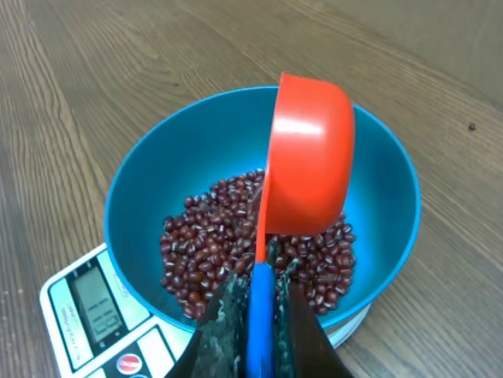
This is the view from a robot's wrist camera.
Input: With depth held fixed, what translation aligns the gripper with the scoop in centimeters?
Output: right 1.1 cm / up 1.0 cm
Input: How much approach distance remains between the fingertips and the blue bowl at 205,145 in centimeters?
Output: 18.6 cm
Input: Must the end effector translate rightward to align with the blue bowl? Answer yes or no.
Output: no
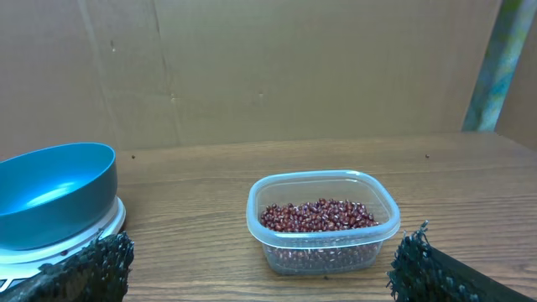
Input: With depth held fixed, what translation aligns the gripper with the white scale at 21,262 in centimeters?
Output: left 27.2 cm / down 16.8 cm
Input: How much approach distance remains between the fingertips and the white scale in centimeters?
Output: 14.7 cm
Input: Must the end effector translate rightward to align with the blue bowl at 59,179? Answer yes or no.
Output: no
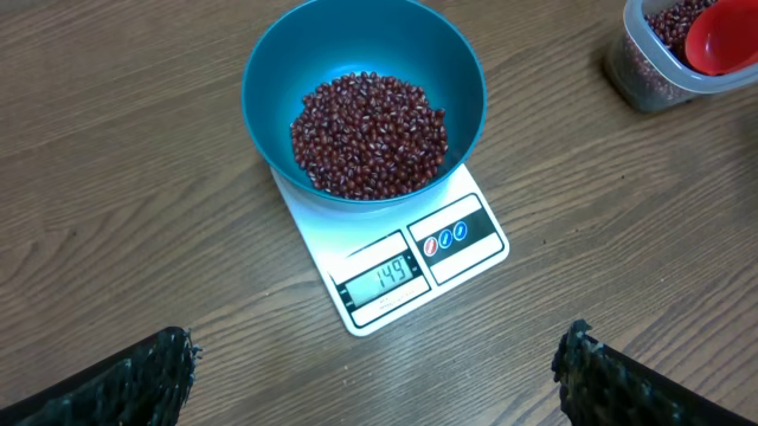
Input: With depth held fixed, what translation aligns the gripper with the blue bowl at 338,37 in centimeters?
Output: left 3.5 cm / up 6.4 cm
Input: How much approach distance remains between the fingertips and the blue bowl in centimeters?
Output: 27.6 cm
Input: Must the end effector translate rightward to align with the white scale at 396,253? Answer yes or no.
Output: yes
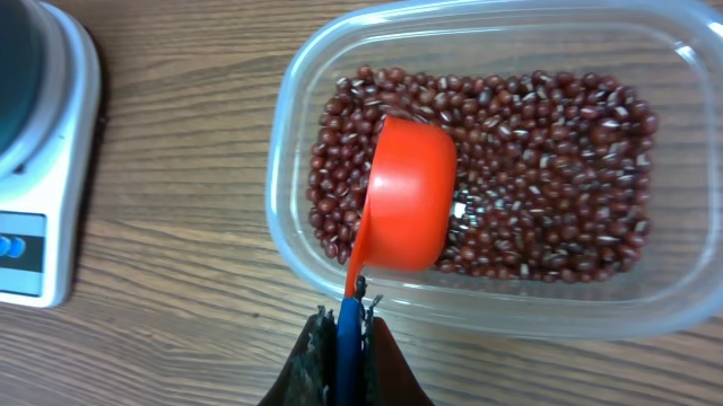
Input: With depth held fixed, what translation aligns the gripper with the orange scoop in centimeters?
Output: right 1.5 cm / up 0.9 cm
Input: How much approach distance remains between the fingertips and the orange scoop in centimeters?
Output: 4.0 cm
Input: Must the end effector translate rightward to align with the bowl at 649,41? Answer yes or no.
Output: yes
